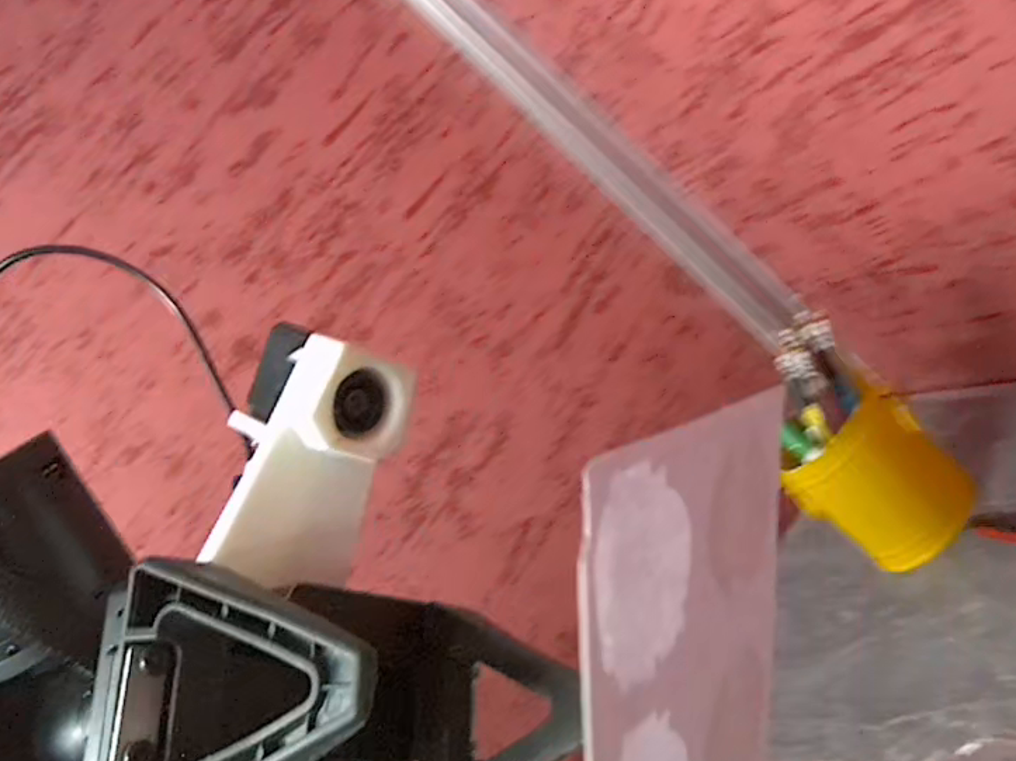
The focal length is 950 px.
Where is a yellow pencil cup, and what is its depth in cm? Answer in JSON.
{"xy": [884, 480], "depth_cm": 66.6}
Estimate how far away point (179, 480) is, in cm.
75.9
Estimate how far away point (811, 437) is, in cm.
70.3
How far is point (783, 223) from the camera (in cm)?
80.9
